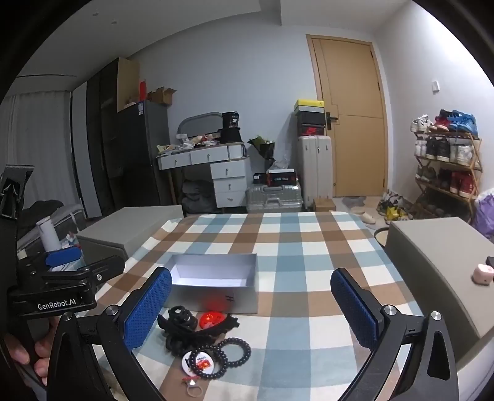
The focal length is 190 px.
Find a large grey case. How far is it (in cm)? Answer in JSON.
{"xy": [263, 198], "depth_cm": 158.8}
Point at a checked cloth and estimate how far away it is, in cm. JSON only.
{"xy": [307, 354], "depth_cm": 20.1}
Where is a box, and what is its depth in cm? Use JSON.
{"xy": [203, 277], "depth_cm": 38.3}
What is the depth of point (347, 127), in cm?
188.2
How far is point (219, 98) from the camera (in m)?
1.944
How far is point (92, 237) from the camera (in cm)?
53.4
